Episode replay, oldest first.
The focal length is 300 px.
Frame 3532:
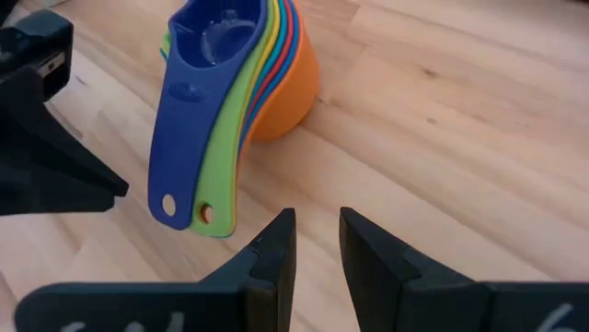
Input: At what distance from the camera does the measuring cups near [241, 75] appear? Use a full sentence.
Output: The camera is separated from the measuring cups near [241, 75] by 13.8 cm.
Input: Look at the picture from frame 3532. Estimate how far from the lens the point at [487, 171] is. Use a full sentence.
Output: From where the picture was taken, the point at [487, 171] is about 15.6 cm away.
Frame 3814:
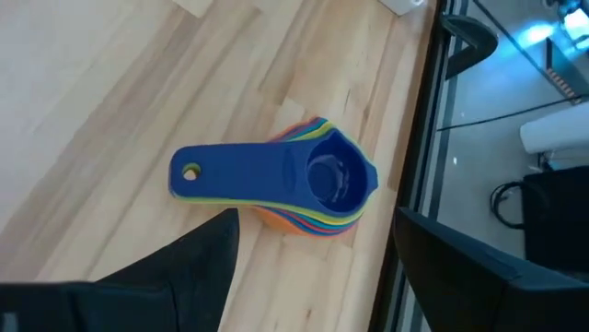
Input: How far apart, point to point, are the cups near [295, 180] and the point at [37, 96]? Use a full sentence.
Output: The segment joining the cups near [295, 180] and the point at [37, 96] has a length of 17.3 cm.
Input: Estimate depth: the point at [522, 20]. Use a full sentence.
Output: In camera coordinates, the point at [522, 20] has a depth of 272.4 cm.
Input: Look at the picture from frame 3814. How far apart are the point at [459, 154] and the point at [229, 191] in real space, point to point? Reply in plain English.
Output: Straight-line distance, the point at [459, 154] to the point at [229, 191]: 199.7 cm.
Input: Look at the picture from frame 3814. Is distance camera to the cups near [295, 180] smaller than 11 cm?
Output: no
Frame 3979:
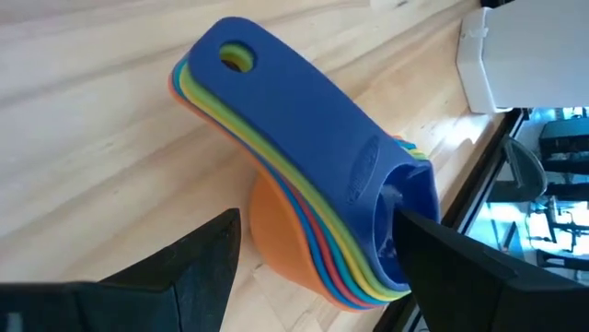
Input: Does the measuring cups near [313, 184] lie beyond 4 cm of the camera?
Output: yes
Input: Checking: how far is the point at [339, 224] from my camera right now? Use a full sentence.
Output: The depth at the point at [339, 224] is 10.0 cm.
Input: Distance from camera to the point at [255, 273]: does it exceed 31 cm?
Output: no
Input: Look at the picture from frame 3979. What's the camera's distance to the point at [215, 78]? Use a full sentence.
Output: In camera coordinates, the point at [215, 78] has a depth of 8.4 cm.
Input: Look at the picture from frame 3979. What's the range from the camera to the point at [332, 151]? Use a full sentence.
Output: Measured from the camera, the point at [332, 151] is 9.8 cm away.
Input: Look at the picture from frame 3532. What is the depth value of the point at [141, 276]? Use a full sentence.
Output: As far as I can tell, the point at [141, 276] is 21.6 cm from the camera.
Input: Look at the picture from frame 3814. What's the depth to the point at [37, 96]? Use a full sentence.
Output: The point at [37, 96] sits 18.8 cm from the camera.
